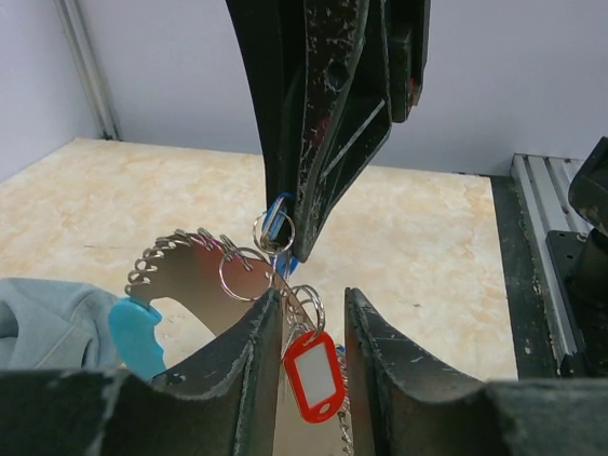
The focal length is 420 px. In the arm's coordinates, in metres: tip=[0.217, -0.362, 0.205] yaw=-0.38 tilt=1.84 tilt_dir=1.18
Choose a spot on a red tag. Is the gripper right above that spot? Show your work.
Red tag: pixel (311, 365)
Spot straight below the gripper: (319, 356)
Offset right in the picture: about -0.004 m
Offset up in the picture: about -0.001 m
Picture right, in the arm's axes = (cos(yaw), sin(yaw)) = (cos(-0.38), sin(-0.38)) = (0.929, -0.371)
Picture up, in the arm's axes = (-sin(yaw), cos(yaw)) = (0.371, 0.929)
Move = offset right * picture right + offset up * picture up = -0.004 * (0.929, -0.371) + (-0.001) * (0.371, 0.929) = (-0.004, 0.001) m
New position = tip + move = (0.217, -0.362) + (-0.004, 0.001) = (0.213, -0.361) m
Distance to move = sqrt((-0.004)^2 + 0.001^2) = 0.004 m
Lined up (within 0.02 m)? 0.004 < 0.02, so yes
